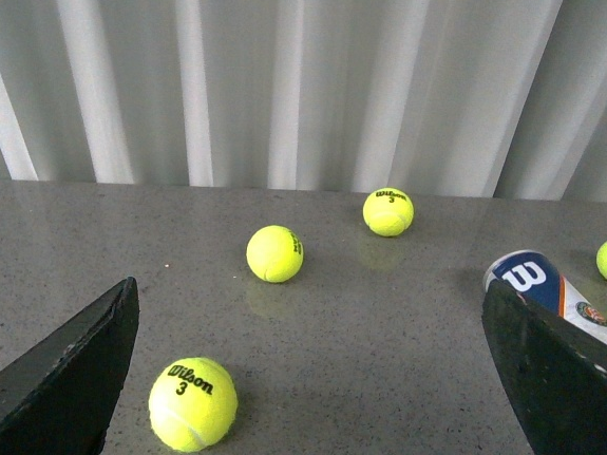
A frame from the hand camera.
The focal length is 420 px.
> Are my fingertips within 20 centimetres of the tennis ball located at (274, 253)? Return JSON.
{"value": false}
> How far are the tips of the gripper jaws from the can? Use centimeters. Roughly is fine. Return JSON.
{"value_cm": 38}
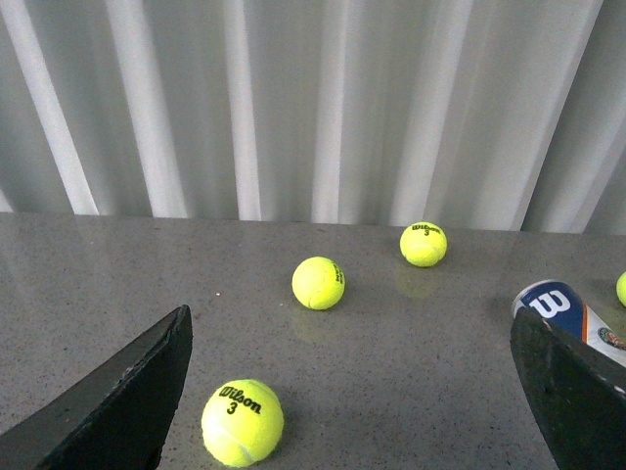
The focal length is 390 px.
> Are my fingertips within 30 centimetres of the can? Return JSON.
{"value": false}
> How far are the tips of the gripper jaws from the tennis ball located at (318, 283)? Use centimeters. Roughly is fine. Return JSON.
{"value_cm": 37}
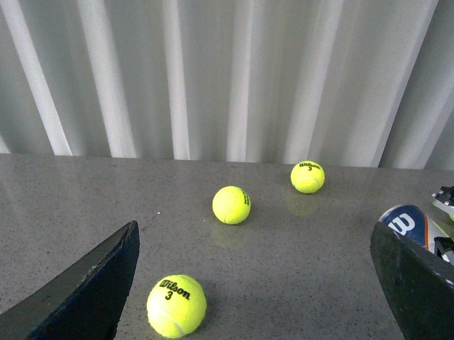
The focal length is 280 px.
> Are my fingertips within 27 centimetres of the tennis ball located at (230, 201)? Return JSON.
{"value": false}
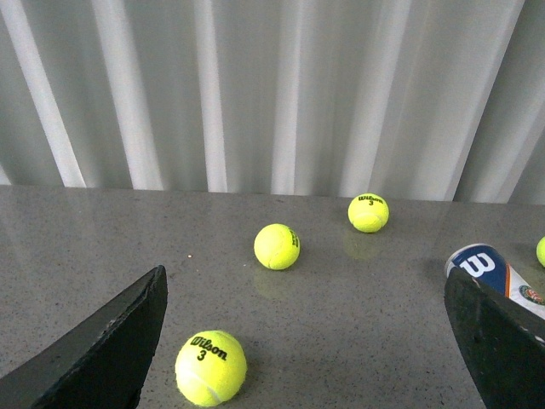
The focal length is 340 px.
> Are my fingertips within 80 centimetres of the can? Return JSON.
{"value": true}
